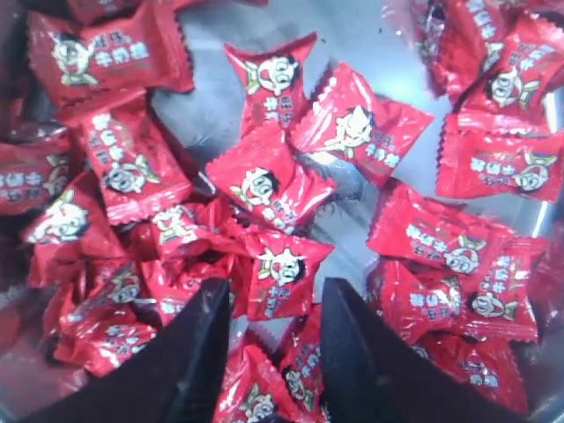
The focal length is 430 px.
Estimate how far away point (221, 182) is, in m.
0.14
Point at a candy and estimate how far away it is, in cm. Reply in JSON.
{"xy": [371, 131], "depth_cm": 13.6}
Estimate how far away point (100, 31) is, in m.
0.12
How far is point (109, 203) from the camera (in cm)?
13.4
